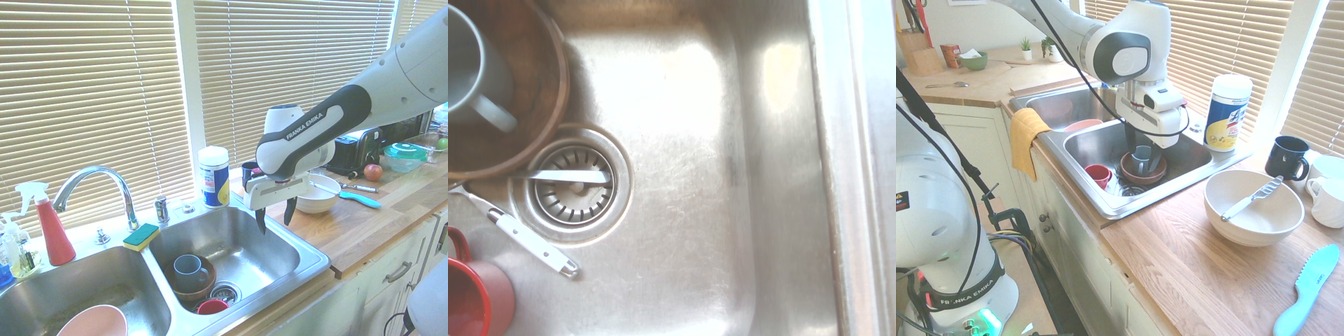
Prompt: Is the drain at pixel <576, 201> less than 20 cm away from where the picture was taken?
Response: no

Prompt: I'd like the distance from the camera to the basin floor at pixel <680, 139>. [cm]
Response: 37.1 cm

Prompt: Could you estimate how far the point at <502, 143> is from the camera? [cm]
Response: 38.0 cm

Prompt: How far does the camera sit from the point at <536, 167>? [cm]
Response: 37.5 cm

